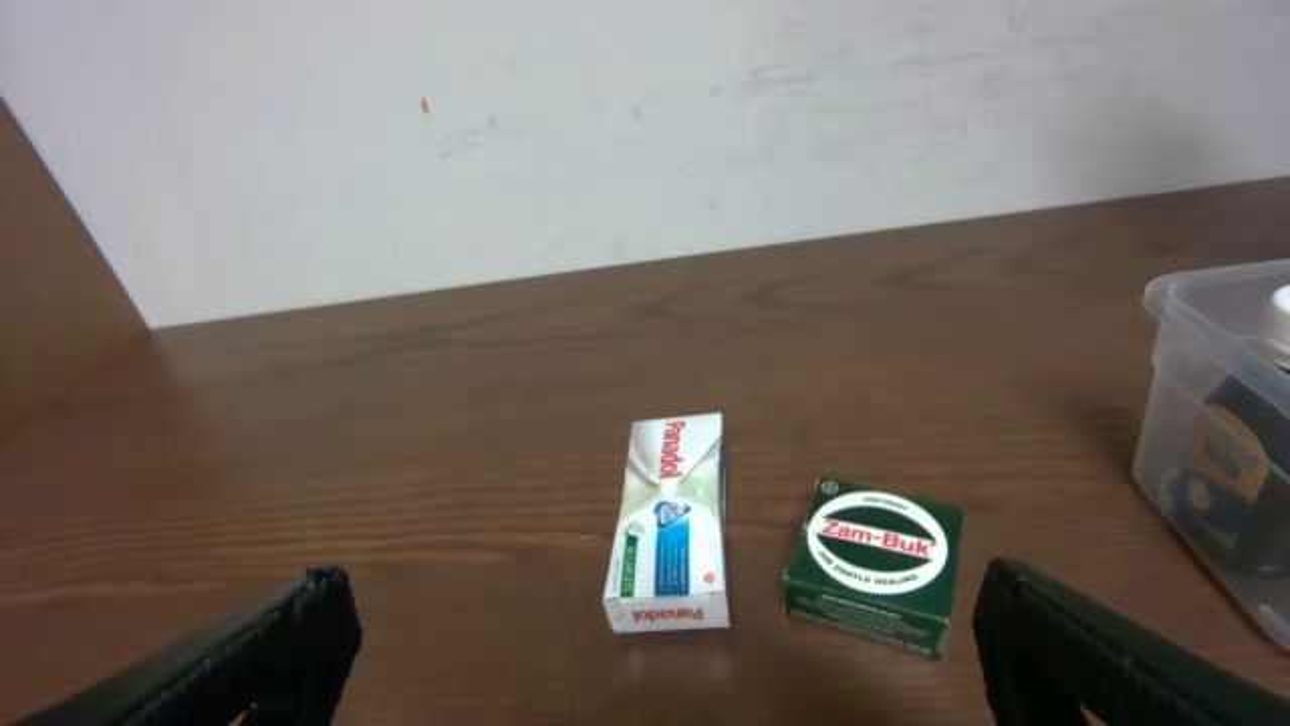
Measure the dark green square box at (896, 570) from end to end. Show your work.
Real size ≈ 6.1 cm
Endpoints: (796, 548), (954, 583)
Size in pixels = √((954 - 796)² + (583 - 548)²) = 162 px
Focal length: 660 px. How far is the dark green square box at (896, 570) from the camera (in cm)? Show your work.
Depth = focal length × real size / size in pixels = 660 × 6.1 / 162 = 24.9 cm
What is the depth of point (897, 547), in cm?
26.6
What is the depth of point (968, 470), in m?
0.33
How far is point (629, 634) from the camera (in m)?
0.28
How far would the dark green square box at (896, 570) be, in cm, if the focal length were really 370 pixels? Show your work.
Depth = focal length × real size / size in pixels = 370 × 6.1 / 162 = 13.9 cm
